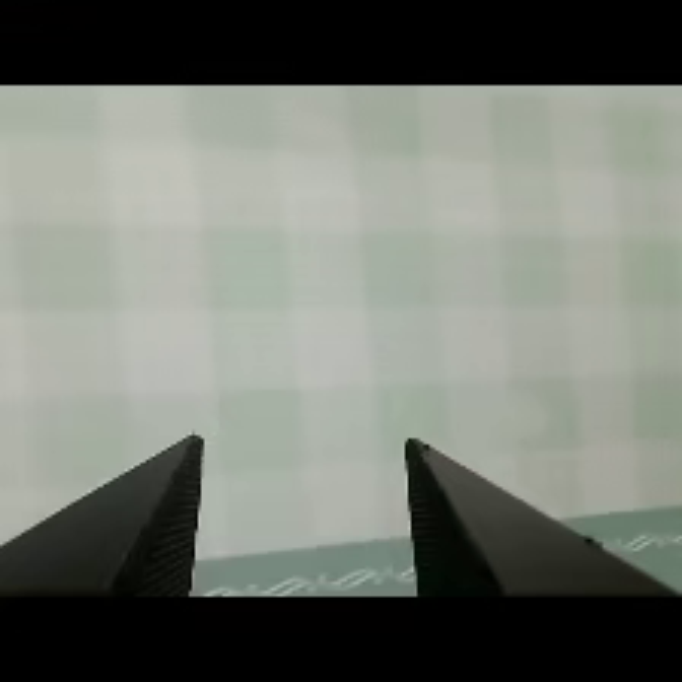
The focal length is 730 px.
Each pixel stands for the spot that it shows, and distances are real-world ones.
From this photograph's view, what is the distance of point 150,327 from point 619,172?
27.5 cm

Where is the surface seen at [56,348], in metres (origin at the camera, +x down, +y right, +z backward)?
(-0.002, -0.110, -0.308)

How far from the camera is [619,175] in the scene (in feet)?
1.352

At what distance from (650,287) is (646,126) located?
9.3 cm

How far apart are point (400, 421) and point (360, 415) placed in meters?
0.021

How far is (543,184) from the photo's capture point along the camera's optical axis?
1.294 ft

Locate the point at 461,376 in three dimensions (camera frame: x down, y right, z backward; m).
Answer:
(0.012, 0.073, -0.374)

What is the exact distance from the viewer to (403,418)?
362 millimetres

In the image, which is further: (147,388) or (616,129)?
(616,129)

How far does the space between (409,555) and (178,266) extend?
0.590 feet

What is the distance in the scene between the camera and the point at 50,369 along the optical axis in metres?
0.307

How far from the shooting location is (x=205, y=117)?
1.088ft

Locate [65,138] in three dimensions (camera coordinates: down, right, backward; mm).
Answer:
(-91, -107, -311)

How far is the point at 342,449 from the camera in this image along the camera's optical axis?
0.351m

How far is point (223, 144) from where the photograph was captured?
33.4cm

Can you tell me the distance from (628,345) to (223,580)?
10.02 inches

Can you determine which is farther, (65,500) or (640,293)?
(640,293)

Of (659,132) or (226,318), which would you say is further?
(659,132)

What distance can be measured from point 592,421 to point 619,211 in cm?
11.9

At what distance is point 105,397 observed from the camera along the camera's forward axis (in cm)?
31.4

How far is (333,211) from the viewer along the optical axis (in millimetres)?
352
